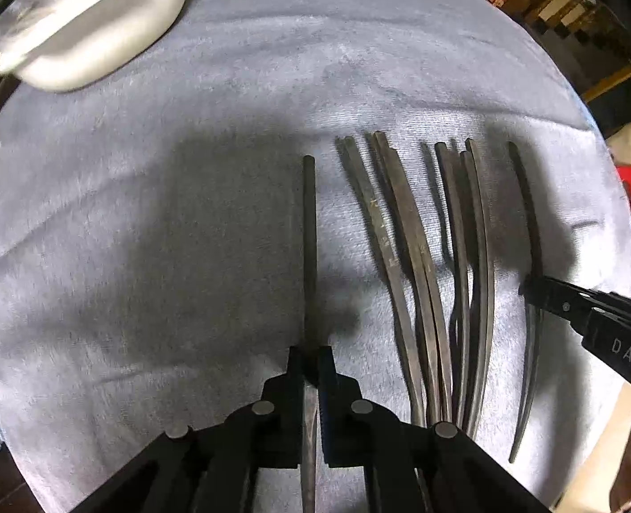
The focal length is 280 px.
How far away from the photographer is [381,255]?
0.462 feet

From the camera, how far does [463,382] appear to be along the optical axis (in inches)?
5.04

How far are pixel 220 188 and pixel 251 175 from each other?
0.018m

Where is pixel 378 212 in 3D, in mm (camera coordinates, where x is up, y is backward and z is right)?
(24, -142, 33)

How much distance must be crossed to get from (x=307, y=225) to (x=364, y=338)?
6.4cm

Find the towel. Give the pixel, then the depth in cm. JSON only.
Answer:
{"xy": [127, 245], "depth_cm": 12.4}

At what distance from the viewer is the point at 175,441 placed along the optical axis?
0.057 meters

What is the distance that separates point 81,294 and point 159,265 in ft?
0.193

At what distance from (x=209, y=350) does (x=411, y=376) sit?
4.17 inches

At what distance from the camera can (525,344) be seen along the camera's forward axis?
0.150 meters

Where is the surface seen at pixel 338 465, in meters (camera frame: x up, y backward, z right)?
(-0.059, -0.062, 0.007)

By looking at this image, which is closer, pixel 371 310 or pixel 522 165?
pixel 371 310

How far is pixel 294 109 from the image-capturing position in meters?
0.148

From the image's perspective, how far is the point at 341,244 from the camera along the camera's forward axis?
13.9 centimetres

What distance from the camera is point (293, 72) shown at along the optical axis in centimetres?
15.2

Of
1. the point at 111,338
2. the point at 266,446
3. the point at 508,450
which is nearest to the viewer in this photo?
the point at 266,446

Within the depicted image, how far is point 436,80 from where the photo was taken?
169 millimetres
